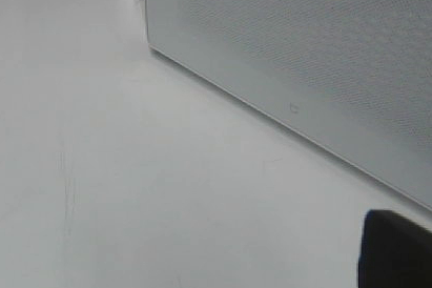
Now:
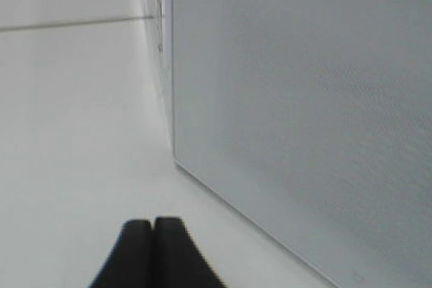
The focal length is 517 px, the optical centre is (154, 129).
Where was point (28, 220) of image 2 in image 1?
[27, 98]
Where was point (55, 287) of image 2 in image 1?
[51, 143]
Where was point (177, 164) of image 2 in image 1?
[151, 49]
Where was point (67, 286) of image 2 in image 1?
[62, 142]
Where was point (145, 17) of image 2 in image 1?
out of view
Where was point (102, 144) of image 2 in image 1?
[87, 41]
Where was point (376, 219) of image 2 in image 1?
[301, 46]
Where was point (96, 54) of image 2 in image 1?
out of view
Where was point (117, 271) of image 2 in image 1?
on the gripper
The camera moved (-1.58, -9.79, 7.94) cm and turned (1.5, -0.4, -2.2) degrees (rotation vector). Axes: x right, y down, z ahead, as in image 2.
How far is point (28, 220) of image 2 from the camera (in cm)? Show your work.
In image 1: (27, 98)
Lens distortion: small
Without the rotation = (27, 98) rotated by (-1.5, 0.4, 2.2) degrees = (32, 107)
Disparity in y = 107 - 220 = -113 px
Pixels from centre = 107 - 129 = -22 px
Depth = (focal length * move down - pixels from centre * move ahead) / disparity = (517 * (-9.79) - (-22) * 7.94) / (-113) = (-5061.43 - (-174.68)) / (-113) = -4886.75 / (-113) = 43.2 cm
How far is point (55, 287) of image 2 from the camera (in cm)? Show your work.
In image 1: (51, 143)
Lens distortion: small
Without the rotation = (51, 143) rotated by (-1.5, 0.4, 2.2) degrees = (54, 153)
Disparity in y = 153 - 287 = -134 px
Pixels from centre = 153 - 129 = 24 px
Depth = (focal length * move down - pixels from centre * move ahead) / disparity = (517 * (-9.79) - 24 * 7.94) / (-134) = (-5061.43 - 190.56) / (-134) = -5251.99 / (-134) = 39.2 cm
